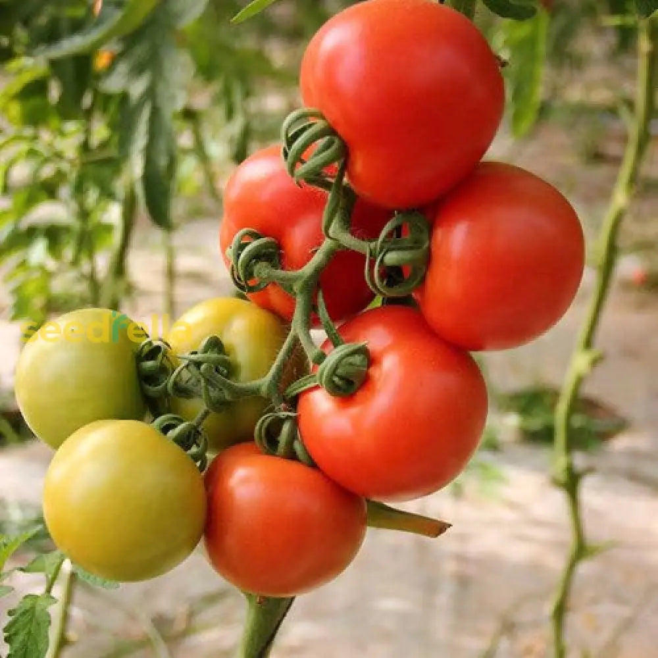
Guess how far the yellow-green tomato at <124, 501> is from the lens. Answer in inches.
20.0 inches

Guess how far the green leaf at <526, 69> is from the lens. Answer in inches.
40.6 inches

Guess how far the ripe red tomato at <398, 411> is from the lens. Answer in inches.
19.6 inches

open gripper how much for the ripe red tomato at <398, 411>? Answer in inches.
2.7 inches

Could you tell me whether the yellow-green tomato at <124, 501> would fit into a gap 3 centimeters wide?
no

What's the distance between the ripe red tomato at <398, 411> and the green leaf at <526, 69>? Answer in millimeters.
595 millimeters

